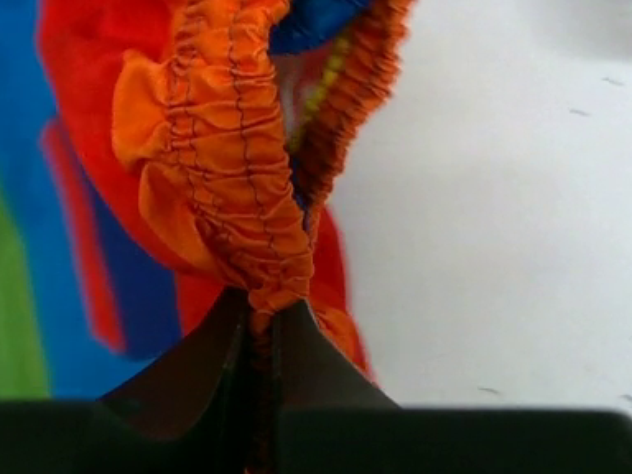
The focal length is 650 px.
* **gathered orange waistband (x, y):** (x=236, y=106)
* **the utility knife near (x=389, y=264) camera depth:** not visible
